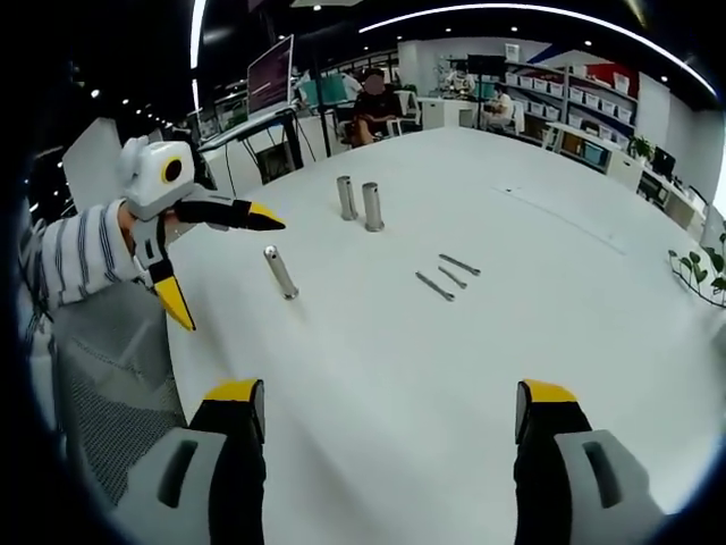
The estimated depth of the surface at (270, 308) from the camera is 24.0 cm.
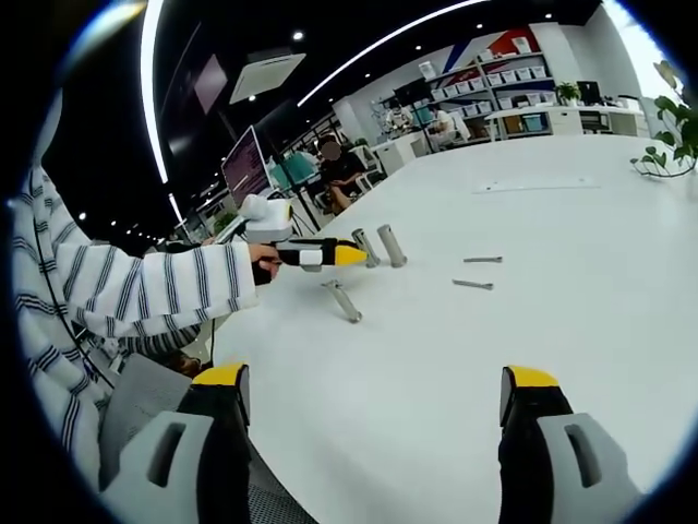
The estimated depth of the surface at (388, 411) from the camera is 16.8 cm.
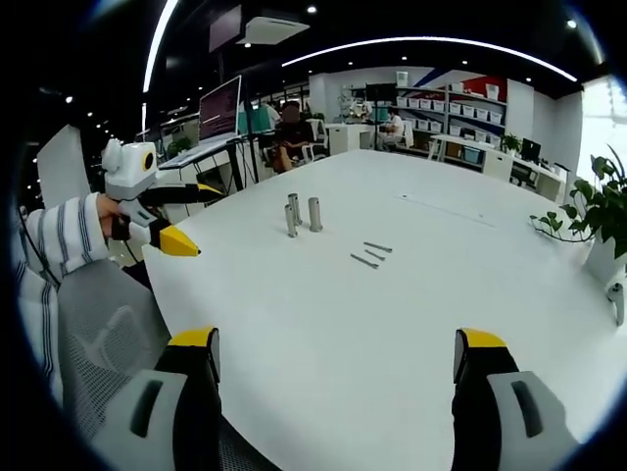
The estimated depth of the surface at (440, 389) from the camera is 14.6 cm.
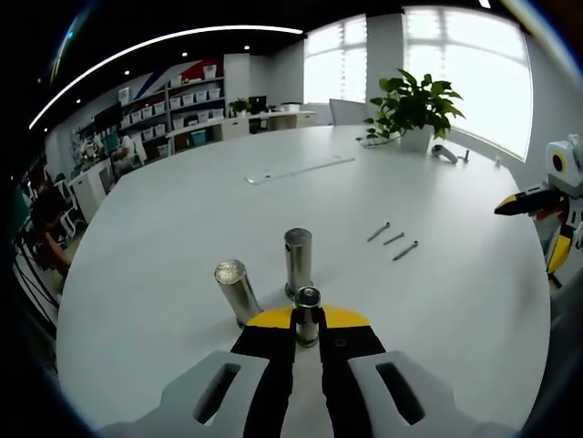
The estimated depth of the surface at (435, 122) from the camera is 53.7 cm.
